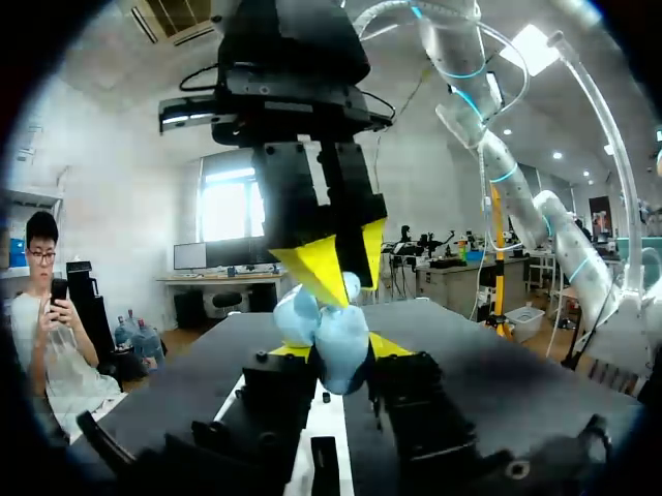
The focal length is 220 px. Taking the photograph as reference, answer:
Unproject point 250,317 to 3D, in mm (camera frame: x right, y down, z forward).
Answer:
(-288, 209, 634)

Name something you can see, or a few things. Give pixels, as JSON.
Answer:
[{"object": "case", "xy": [341, 342]}]

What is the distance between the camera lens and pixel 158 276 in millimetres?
2008

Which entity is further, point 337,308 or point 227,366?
point 227,366

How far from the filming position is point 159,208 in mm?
2061

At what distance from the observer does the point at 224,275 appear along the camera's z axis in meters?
2.132

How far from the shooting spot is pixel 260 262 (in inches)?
94.42

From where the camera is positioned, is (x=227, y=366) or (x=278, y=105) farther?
(x=227, y=366)

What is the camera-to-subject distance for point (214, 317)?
2528mm

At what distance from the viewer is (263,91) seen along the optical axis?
0.060m

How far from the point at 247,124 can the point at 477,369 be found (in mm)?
382

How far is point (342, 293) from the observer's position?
0.307 ft

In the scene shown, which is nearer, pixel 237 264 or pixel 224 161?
pixel 237 264

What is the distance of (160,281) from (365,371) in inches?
116.47

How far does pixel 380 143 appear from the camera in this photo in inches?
109.54

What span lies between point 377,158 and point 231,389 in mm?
3035

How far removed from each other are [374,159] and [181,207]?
2.887 meters

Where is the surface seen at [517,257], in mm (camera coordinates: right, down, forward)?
(1693, 50, 1575)
